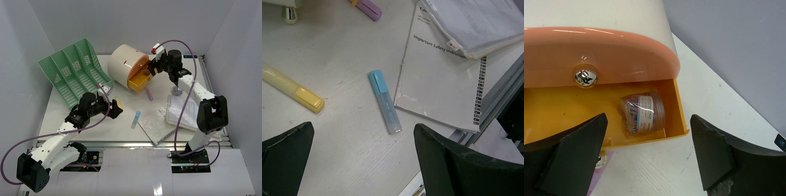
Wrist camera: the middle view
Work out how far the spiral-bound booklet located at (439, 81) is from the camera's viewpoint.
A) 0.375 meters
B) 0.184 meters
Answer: A)
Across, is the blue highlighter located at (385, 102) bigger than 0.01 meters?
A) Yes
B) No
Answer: A)
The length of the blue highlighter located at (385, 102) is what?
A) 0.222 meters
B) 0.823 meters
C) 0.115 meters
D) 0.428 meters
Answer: C)
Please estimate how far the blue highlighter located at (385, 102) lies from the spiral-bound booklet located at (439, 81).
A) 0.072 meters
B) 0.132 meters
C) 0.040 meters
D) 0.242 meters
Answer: B)
